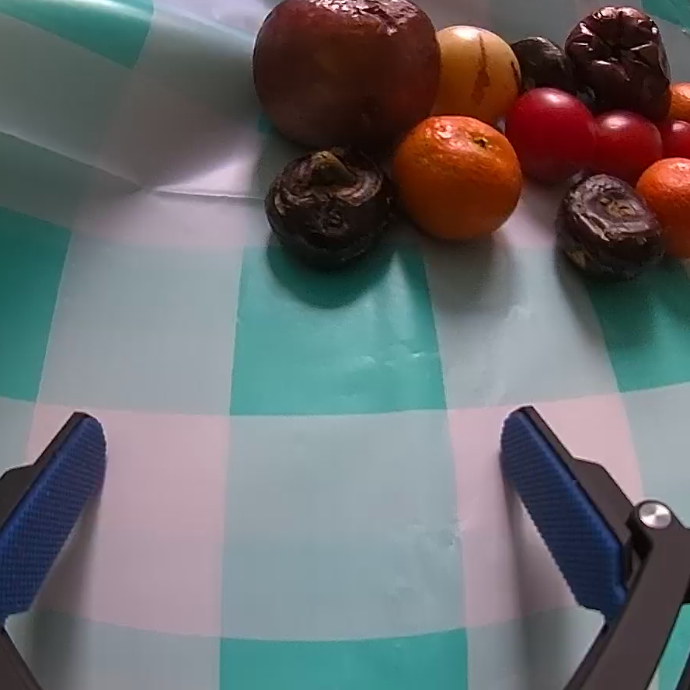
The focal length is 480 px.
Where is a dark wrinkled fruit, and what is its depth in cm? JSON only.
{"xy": [329, 200], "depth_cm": 13.4}
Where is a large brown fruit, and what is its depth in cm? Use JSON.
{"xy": [346, 71], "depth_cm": 13.6}
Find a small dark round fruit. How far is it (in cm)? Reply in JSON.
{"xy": [615, 50], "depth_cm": 15.7}
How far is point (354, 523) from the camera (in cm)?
10.2
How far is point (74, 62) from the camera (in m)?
0.127
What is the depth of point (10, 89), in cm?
11.4
